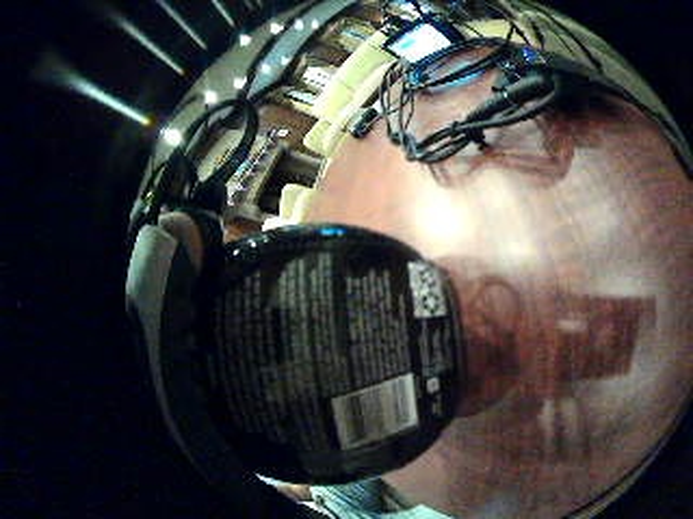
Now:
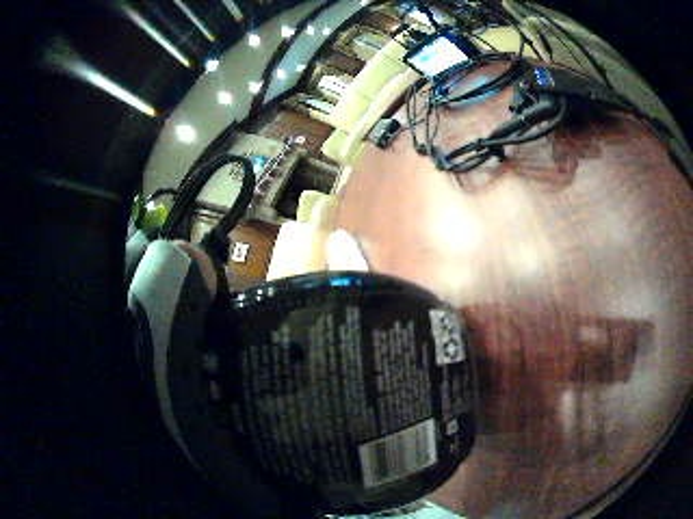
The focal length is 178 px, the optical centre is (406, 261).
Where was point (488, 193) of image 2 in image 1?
[465, 186]
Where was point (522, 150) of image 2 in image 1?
[507, 136]
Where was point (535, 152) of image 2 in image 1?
[522, 139]
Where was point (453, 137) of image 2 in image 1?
[430, 123]
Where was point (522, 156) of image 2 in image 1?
[507, 144]
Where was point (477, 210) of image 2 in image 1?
[453, 205]
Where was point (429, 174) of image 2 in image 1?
[404, 165]
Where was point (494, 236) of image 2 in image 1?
[472, 235]
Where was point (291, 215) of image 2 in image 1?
[273, 210]
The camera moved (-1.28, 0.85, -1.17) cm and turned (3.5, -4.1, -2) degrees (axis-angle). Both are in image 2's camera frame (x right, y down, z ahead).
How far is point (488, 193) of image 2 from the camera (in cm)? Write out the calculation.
Match in image 1: (465, 186)
Lens distortion: too large to triangulate
Depth ≈ 11.6 cm
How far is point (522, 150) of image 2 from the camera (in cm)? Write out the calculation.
Match in image 1: (507, 136)
Lens distortion: too large to triangulate
Depth ≈ 9.5 cm
